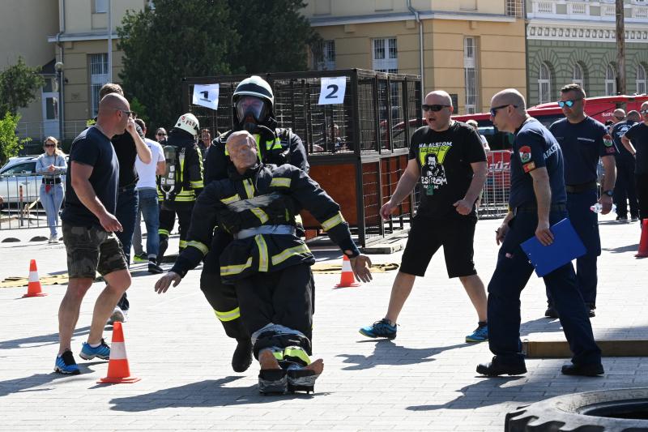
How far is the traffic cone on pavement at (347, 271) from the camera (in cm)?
1316.4
